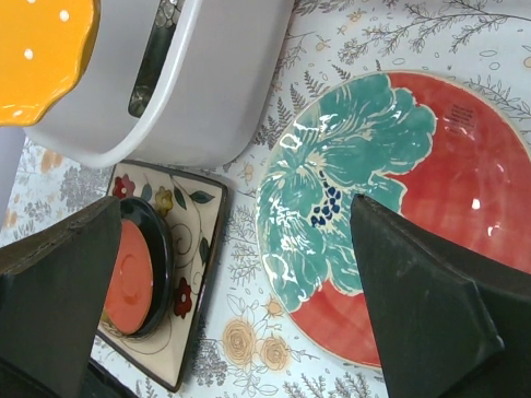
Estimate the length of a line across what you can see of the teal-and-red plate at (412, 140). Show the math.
Actual size ~ 21.2 cm
Edge pixels: (270, 279), (515, 130)
Size in the image = sqrt((515 - 270)**2 + (279 - 130)**2) = 287 px
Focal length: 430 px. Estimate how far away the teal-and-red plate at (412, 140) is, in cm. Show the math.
Depth = focal length * actual size / size in the image = 430 * 21.2 / 287 = 31.8 cm
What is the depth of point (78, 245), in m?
0.109
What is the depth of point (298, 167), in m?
0.377
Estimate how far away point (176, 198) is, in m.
0.483
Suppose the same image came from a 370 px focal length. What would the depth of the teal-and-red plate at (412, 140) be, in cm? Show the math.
Depth = focal length * actual size / size in the image = 370 * 21.2 / 287 = 27.3 cm
